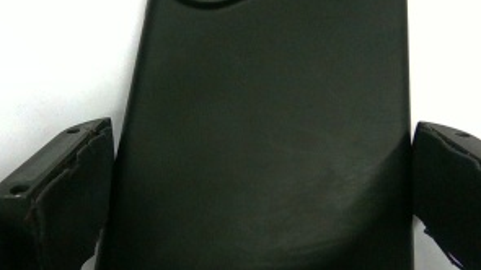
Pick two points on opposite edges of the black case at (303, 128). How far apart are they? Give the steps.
Physical size: about 7.2 cm
Edges: (124, 128), (408, 128)
Size in pixels = 408 - 124 = 284 px
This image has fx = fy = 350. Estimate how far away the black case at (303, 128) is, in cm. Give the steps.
Distance = focal length * physical size / size in pixels = 350 * 7.2 / 284 = 8.9 cm
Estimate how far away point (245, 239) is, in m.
0.087
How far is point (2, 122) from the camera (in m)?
0.100
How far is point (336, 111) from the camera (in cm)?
9.1
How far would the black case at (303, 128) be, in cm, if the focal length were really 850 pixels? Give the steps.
Distance = focal length * physical size / size in pixels = 850 * 7.2 / 284 = 21.5 cm
